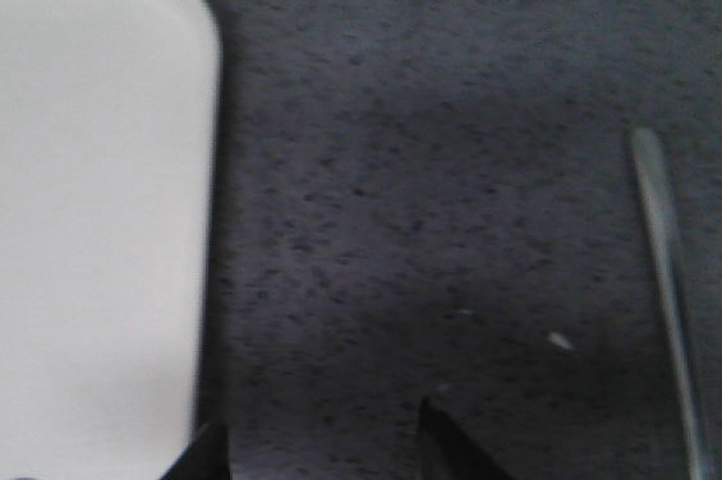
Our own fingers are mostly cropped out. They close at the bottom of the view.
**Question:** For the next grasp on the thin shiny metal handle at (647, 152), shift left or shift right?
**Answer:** right

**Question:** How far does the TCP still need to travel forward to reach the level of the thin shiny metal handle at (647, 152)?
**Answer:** 10.5 cm

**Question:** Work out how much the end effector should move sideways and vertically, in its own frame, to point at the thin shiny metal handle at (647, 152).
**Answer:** right by 10.1 cm, then up by 4.2 cm

